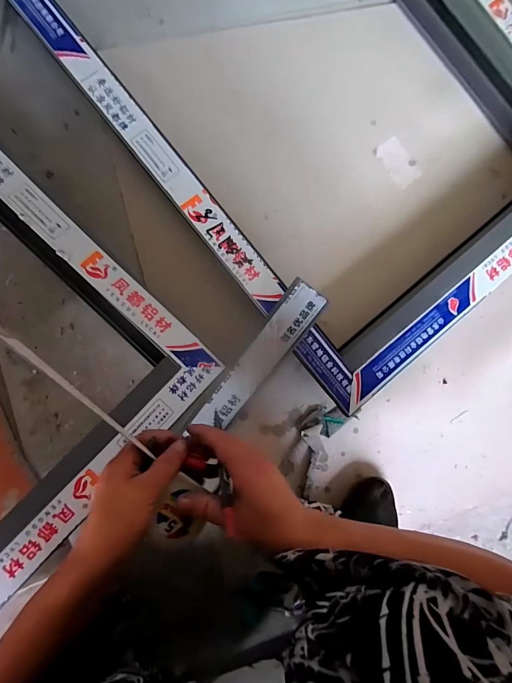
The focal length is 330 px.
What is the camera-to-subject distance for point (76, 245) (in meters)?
0.393

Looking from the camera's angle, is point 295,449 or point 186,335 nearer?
point 186,335

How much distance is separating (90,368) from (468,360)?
584 millimetres

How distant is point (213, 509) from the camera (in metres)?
0.298

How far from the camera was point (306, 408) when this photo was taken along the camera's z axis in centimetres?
50.5

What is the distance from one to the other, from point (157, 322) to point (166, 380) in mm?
73

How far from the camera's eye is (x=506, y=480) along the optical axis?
54.8cm

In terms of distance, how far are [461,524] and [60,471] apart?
0.584m

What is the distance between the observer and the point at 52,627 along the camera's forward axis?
236 mm

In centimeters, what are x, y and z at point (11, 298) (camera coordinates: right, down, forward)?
(-34.9, -6.0, 46.6)

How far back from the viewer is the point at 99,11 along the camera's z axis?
49.5 centimetres

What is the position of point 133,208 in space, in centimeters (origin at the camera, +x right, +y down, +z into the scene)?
(-18.1, -19.5, 48.8)

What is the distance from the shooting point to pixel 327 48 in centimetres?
54.6

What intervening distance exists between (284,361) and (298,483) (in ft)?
0.597

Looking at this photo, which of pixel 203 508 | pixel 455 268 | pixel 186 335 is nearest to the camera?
pixel 203 508

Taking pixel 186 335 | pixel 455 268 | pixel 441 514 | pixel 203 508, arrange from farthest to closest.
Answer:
pixel 441 514, pixel 455 268, pixel 186 335, pixel 203 508

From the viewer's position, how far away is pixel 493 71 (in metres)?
0.543

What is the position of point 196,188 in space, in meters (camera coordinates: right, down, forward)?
(-0.077, -0.195, 0.427)

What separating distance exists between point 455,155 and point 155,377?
590mm

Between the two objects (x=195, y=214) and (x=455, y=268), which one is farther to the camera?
(x=455, y=268)

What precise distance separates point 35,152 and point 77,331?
0.269 meters

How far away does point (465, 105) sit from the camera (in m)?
0.560

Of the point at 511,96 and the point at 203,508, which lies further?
the point at 511,96
